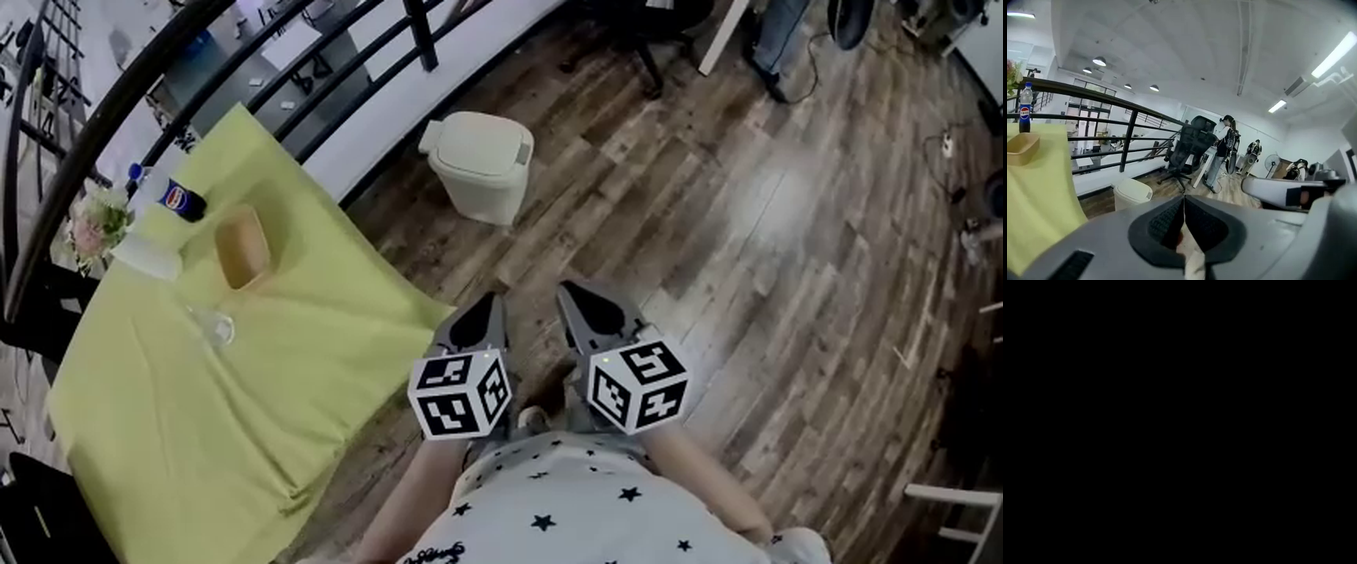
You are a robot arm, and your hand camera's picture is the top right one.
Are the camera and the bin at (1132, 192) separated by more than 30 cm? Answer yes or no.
Yes
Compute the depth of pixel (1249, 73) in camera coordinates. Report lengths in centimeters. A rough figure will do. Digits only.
254
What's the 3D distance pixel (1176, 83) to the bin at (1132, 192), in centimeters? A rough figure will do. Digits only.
548
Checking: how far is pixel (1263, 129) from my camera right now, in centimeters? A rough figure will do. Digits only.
366
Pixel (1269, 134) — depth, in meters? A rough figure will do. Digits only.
3.47
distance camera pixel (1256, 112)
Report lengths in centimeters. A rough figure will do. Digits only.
386
